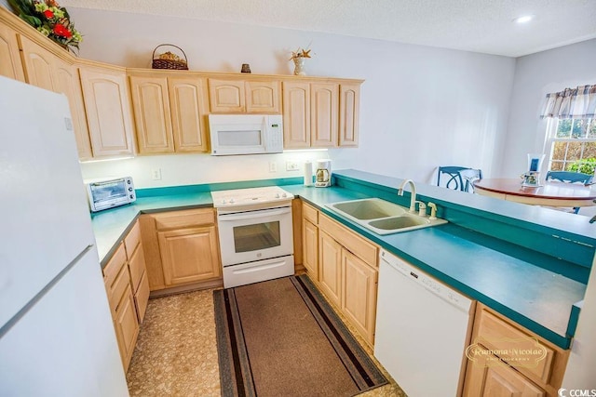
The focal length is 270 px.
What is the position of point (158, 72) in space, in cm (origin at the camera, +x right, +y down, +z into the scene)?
(-121, -110, 235)

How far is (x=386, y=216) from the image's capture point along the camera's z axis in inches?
88.1

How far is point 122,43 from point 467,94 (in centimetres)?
433

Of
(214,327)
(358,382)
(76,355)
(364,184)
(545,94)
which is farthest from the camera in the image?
(545,94)

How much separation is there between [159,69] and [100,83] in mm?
475

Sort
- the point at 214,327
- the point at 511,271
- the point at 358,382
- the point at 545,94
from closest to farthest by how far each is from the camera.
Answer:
the point at 511,271, the point at 358,382, the point at 214,327, the point at 545,94

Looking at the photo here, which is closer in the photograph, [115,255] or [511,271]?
[511,271]

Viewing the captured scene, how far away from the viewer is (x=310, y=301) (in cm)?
237

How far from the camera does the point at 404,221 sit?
75.8 inches

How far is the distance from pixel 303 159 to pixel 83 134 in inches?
81.0

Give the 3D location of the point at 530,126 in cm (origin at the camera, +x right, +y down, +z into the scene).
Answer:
(351, -108, 407)

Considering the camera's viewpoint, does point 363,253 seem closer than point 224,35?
Yes

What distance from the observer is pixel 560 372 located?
79 cm

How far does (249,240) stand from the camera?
2580mm

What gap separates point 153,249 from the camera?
234 cm

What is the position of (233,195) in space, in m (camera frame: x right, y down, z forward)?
(-0.64, -0.03, 2.68)

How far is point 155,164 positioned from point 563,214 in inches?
125

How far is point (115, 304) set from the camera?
1.50 metres

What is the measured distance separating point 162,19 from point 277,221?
2.19 meters

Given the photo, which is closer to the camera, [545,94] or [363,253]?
[363,253]

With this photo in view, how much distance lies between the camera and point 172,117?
245cm

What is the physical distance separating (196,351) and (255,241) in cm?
103

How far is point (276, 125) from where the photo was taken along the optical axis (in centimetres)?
267
